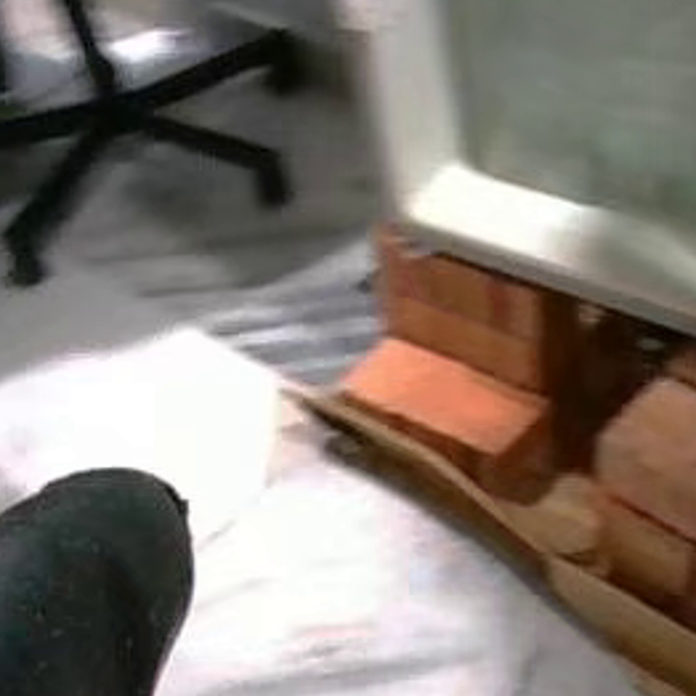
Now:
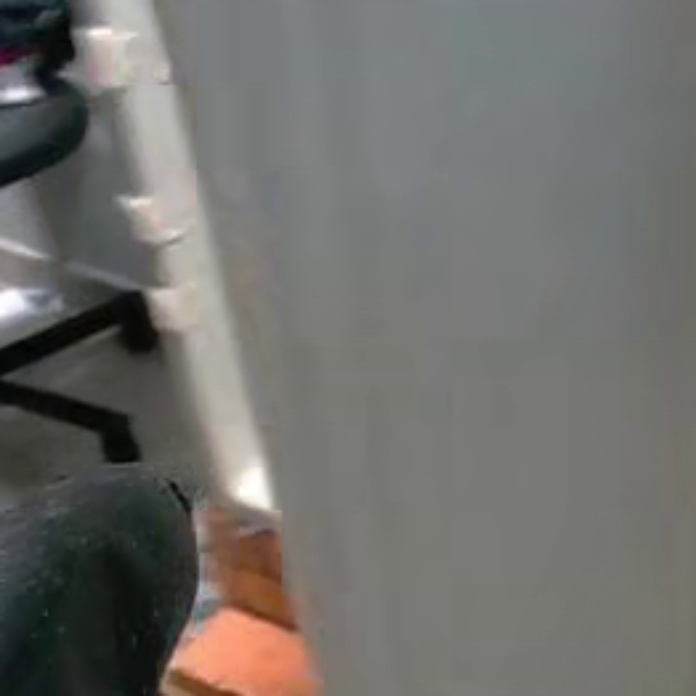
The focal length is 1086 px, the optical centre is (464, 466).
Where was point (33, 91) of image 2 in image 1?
out of view
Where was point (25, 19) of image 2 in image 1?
out of view
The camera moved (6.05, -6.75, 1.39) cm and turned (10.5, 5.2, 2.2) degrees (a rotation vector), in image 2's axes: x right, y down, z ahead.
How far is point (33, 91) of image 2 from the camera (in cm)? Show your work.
Match in image 1: out of view, so can't triangulate
Estimated depth ~ 116.8 cm
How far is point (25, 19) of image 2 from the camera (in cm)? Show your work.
Match in image 1: out of view, so can't triangulate
Estimated depth ~ 115.4 cm
